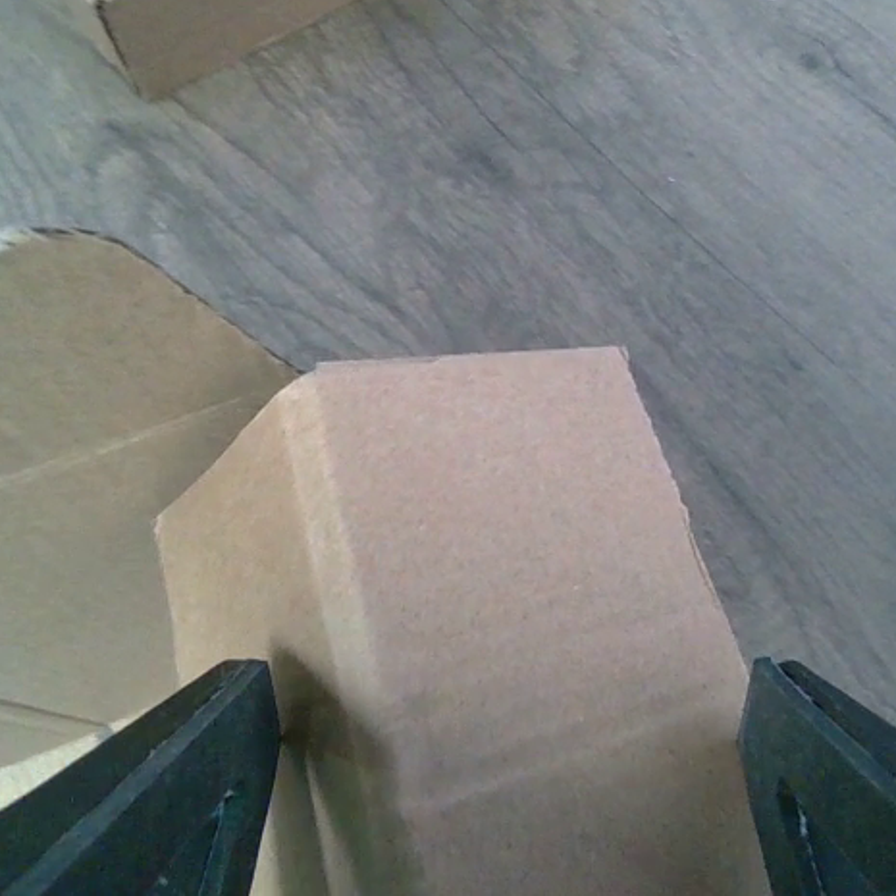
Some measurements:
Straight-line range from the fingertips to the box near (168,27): 15.2in.
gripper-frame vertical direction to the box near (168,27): Up.
